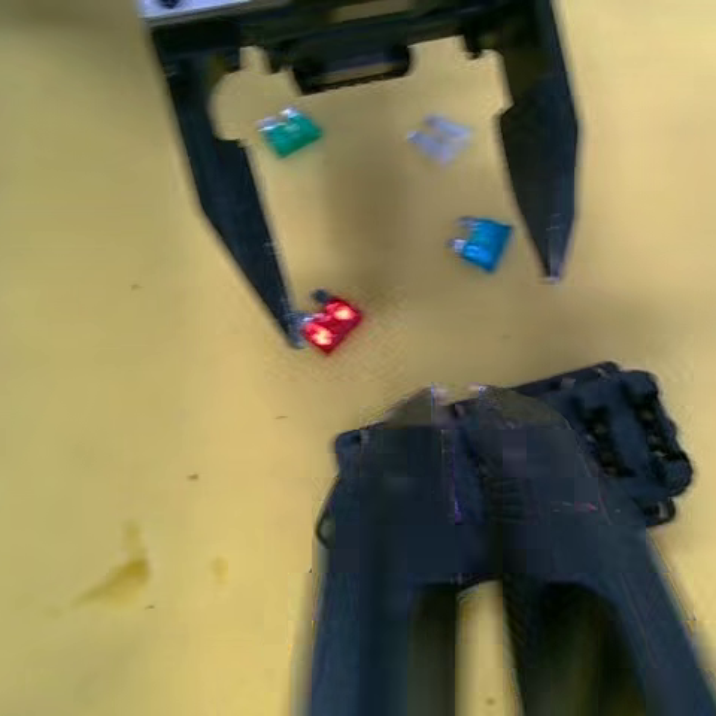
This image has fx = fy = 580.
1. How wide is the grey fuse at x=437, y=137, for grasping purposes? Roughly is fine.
Around 2 cm
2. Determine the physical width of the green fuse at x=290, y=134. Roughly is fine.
Around 2 cm
